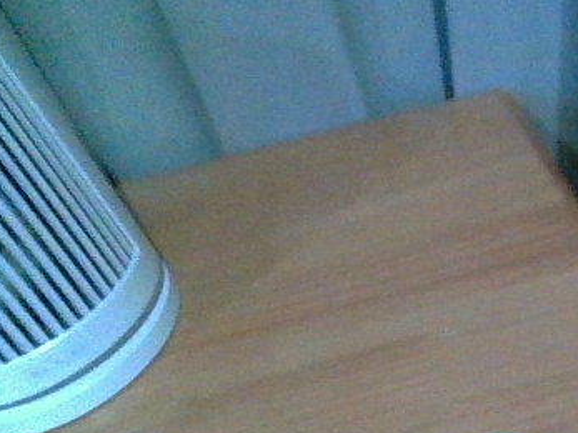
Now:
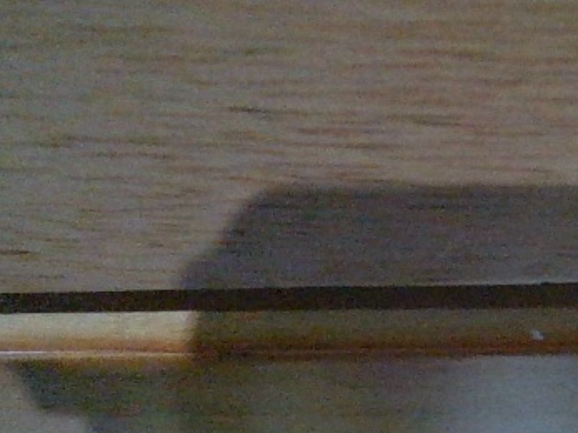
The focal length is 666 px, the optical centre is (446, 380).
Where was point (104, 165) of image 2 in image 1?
out of view
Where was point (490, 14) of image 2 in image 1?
out of view
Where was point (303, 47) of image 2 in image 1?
out of view
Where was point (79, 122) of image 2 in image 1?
out of view
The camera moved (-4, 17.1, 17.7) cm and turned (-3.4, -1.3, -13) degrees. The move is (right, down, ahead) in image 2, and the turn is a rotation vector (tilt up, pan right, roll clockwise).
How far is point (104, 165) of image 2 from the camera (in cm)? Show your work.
Match in image 1: out of view, so can't triangulate
Depth by eye ≈ 5.7 cm
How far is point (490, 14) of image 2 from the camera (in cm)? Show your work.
Match in image 1: out of view, so can't triangulate
Depth by eye ≈ 4.9 cm
